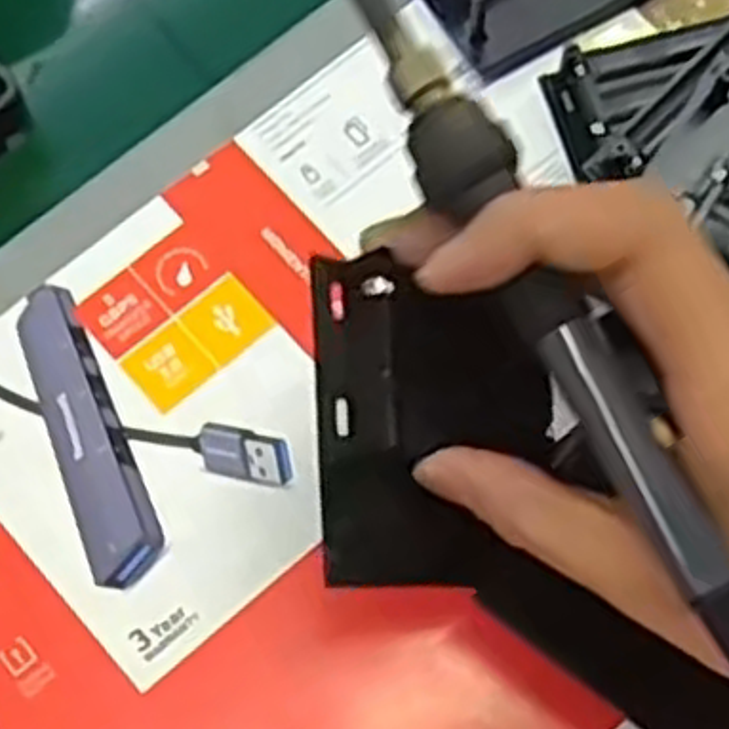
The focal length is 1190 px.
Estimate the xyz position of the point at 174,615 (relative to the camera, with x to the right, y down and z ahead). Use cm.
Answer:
(-5.4, 7.1, 33.1)

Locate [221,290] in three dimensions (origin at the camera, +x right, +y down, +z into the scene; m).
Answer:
(-0.044, -0.022, 0.366)

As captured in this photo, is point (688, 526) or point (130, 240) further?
point (130, 240)

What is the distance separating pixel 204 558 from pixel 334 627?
42 millimetres

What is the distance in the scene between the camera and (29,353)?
1.176ft

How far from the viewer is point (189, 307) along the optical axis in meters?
0.364

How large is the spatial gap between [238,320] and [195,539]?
69 millimetres

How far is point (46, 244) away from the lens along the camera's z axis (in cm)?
37.3

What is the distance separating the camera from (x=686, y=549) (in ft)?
0.802

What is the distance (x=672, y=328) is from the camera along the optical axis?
23.9 centimetres

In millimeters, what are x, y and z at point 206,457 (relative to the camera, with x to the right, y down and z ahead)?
(-46, 28, 347)

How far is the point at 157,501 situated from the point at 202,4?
175 mm

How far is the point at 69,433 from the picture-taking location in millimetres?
350

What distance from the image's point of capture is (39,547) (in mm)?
338

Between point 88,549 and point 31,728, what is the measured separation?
52mm

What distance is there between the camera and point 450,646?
0.328 meters

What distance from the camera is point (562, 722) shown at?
0.319 m

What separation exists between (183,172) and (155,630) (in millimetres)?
144

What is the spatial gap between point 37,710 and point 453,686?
0.381 feet
